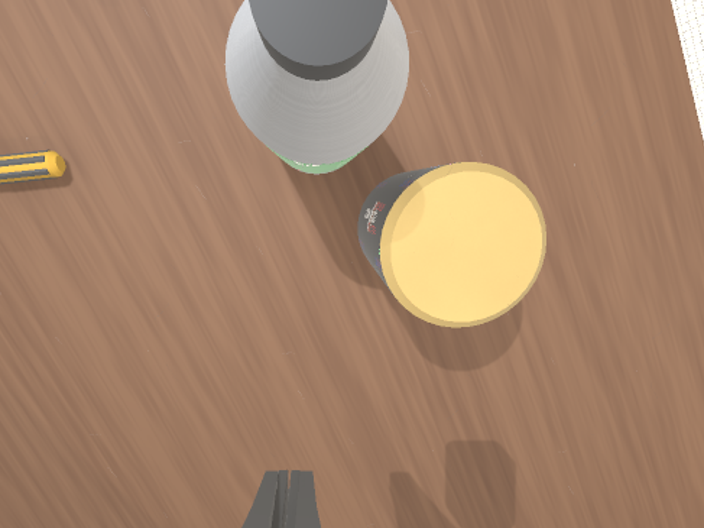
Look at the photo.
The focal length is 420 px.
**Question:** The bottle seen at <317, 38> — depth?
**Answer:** 3.6 inches.

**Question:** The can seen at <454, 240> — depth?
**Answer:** 7.3 inches.

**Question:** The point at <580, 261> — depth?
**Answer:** 12.2 inches.

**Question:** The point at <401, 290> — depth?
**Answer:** 7.4 inches.

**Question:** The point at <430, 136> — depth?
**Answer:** 11.2 inches.

